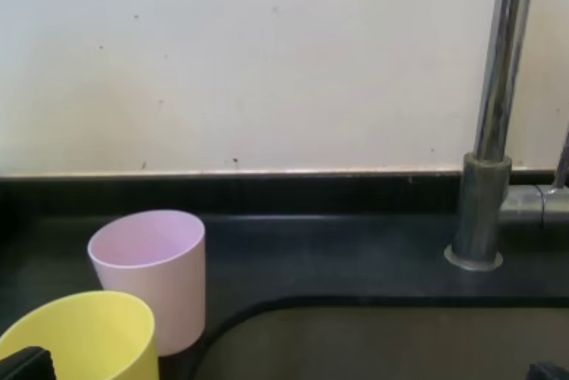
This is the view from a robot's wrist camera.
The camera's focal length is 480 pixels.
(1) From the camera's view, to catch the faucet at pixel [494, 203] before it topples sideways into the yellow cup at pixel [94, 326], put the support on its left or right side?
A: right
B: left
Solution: B: left
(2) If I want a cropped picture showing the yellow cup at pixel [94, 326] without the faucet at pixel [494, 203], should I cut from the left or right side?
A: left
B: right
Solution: B: right
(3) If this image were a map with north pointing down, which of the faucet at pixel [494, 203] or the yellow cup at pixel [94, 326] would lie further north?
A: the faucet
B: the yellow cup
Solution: B: the yellow cup
